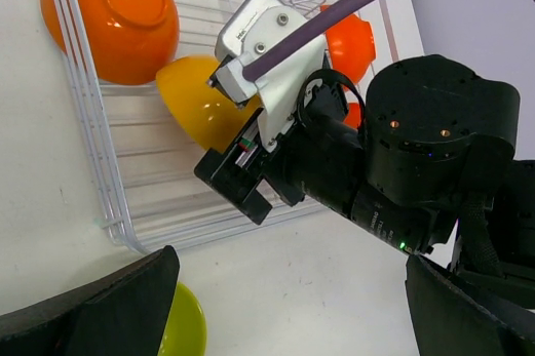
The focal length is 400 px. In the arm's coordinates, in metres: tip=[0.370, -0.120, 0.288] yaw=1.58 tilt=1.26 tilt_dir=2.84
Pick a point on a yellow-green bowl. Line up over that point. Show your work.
Yellow-green bowl: pixel (181, 353)
Spot straight below the gripper: (86, 290)
Error right in the image ≈ 0.080 m
Error up in the image ≈ -0.053 m
Image right, in the arm's axes = (cos(yaw), sin(yaw)) = (cos(1.58), sin(1.58)) = (-0.009, 1.000)
Image up, in the arm's axes = (-sin(yaw), cos(yaw)) = (-1.000, -0.009)
Move = error right × image right + error up × image up = 0.080 × (-0.009, 1.000) + (-0.053) × (-1.000, -0.009) = (0.052, 0.080) m
New position = tip + move = (0.370, -0.120) + (0.052, 0.080) = (0.422, -0.040) m
Length of the move = √(0.052² + 0.080²) = 0.095 m
Lined up before moving (within 0.02 m)? 0.095 ≥ 0.02, so no
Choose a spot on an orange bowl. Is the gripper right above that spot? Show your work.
Orange bowl: pixel (128, 10)
Spot straight below the gripper: (86, 290)
Error right in the image ≈ -0.021 m (measured parallel to the ground, though from here the point appears right of the landing spot)
Error up in the image ≈ 0.220 m
Image right, in the arm's axes = (cos(yaw), sin(yaw)) = (cos(1.58), sin(1.58)) = (-0.009, 1.000)
Image up, in the arm's axes = (-sin(yaw), cos(yaw)) = (-1.000, -0.009)
Move = error right × image right + error up × image up = -0.021 × (-0.009, 1.000) + 0.220 × (-1.000, -0.009) = (-0.220, -0.023) m
New position = tip + move = (0.370, -0.120) + (-0.220, -0.023) = (0.150, -0.143) m
Length of the move = √((-0.220)² + (-0.023)²) = 0.221 m
Lined up (within 0.02 m)? 0.221 ≥ 0.02, so no
